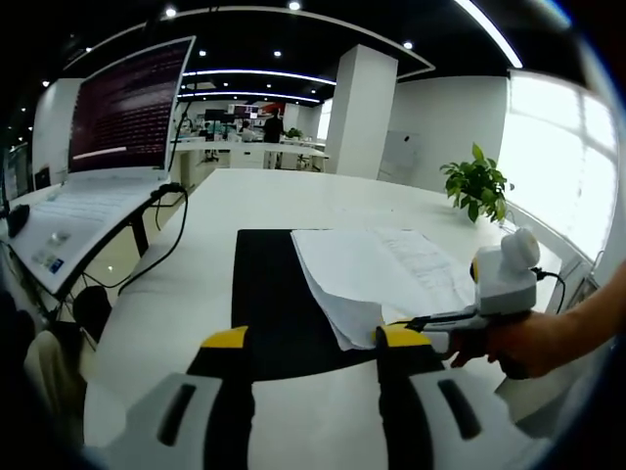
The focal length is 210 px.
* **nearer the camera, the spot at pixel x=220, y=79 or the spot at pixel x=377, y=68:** The spot at pixel x=377, y=68
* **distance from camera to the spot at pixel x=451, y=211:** 94.6cm
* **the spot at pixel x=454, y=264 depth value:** 39.1cm
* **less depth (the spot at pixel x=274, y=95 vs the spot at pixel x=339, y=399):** The spot at pixel x=339, y=399
